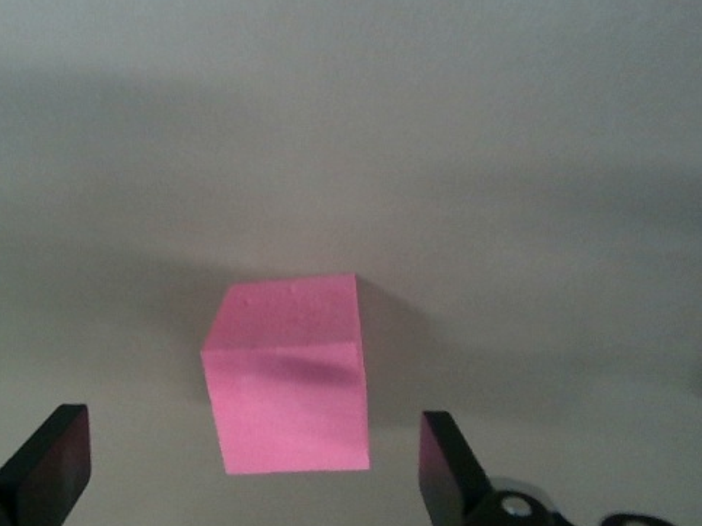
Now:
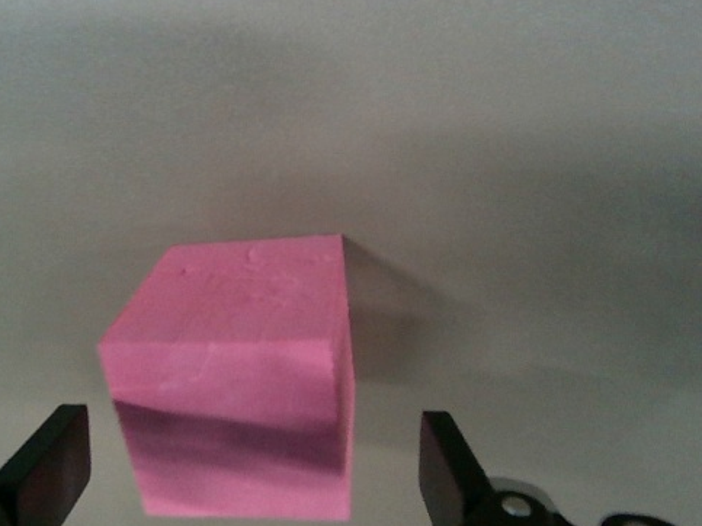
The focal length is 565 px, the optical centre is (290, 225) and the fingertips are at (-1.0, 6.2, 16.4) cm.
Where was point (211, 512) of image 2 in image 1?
[273, 467]
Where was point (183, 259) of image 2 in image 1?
[243, 293]
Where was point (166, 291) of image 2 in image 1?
[237, 315]
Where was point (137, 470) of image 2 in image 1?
[222, 439]
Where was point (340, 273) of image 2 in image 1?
[356, 302]
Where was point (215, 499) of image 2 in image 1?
[276, 458]
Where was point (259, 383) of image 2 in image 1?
[309, 373]
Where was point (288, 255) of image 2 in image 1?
[319, 288]
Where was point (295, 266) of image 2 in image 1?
[325, 296]
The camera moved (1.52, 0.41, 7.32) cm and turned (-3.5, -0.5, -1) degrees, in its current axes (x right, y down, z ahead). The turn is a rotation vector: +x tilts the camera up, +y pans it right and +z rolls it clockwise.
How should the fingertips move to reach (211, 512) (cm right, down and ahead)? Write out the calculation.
In image 1: (273, 467)
Lens distortion: small
Without the rotation = (273, 467) rotated by (3.5, 0.5, 1) degrees = (274, 427)
Parallax in y = 427 − 512 = -85 px
Pixels from centre = 427 − 225 = 202 px
Depth = (focal length × move down − pixels from centre × move ahead) / parallax = (565 × 0.41 − 202 × 7.32) / (-85) = (231.65 − 1478.64) / (-85) = -1246.99 / (-85) = 14.7 cm
Right of the camera = (x − centre x) × depth / focal length = (211 − 290) × 14.7 / 565 = -2.1 cm
Down from the camera = (y − centre y) × depth / focal length = (512 − 225) × 14.7 / 565 = 7.5 cm
From the fingertips = (right, down, depth) − fingertips = (-2.1, 7.5, 14.7) − (-1.0, 6.2, 16.4) = (-1.1, 1.3, -1.7) cm
If I closed now, would that point be between the fingertips? maybe
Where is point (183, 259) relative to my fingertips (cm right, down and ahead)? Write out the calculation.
In image 1: (243, 293)
Lens distortion: small
Without the rotation = (243, 293) rotated by (3.5, 0.5, 1) degrees = (247, 257)
Parallax in x = 247 − 183 = 64 px
Pixels from centre = 247 − 290 = -43 px
Depth = (focal length × move right − pixels from centre × move ahead) / parallax = (565 × 1.52 − (-43) × 7.32) / 64 = (858.8 − (-314.76)) / 64 = 1173.56 / 64 = 18.3 cm
Right of the camera = (x − centre x) × depth / focal length = (183 − 290) × 18.3 / 565 = -3.5 cm
Down from the camera = (y − centre y) × depth / focal length = (259 − 225) × 18.3 / 565 = 1.1 cm
From the fingertips = (right, down, depth) − fingertips = (-3.5, 1.1, 18.3) − (-1.0, 6.2, 16.4) = (-2.5, -5.1, 1.9) cm
If I closed now, would that point be between the fingertips? no
